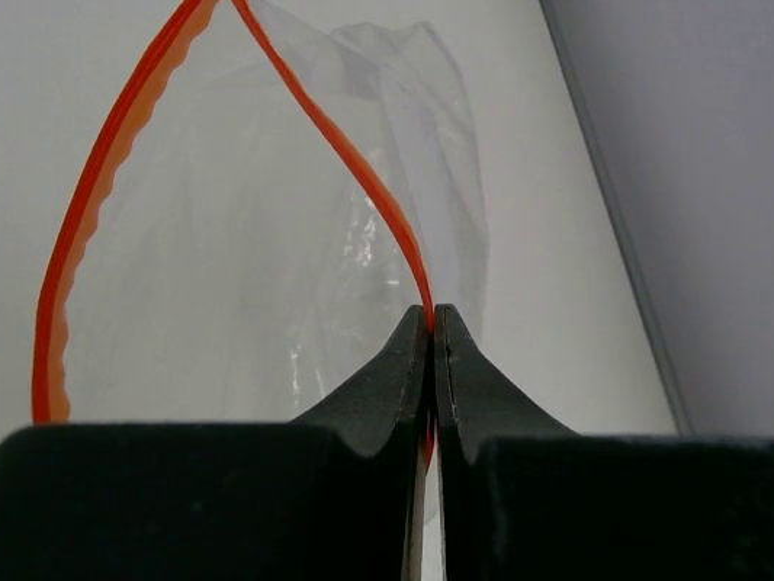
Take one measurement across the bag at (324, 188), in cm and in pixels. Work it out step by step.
True span ≈ 30.7 cm
Endpoints: (76, 188), (479, 188)
Span in the image = 479 − 76 = 403 px
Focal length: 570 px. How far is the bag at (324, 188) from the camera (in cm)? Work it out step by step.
Distance = focal length × true span / span in the image = 570 × 30.7 / 403 = 43.4 cm
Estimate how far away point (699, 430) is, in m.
0.482
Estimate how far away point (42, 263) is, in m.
0.378
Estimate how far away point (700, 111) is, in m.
0.468
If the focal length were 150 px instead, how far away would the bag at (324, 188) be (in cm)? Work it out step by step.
Distance = focal length × true span / span in the image = 150 × 30.7 / 403 = 11.4 cm
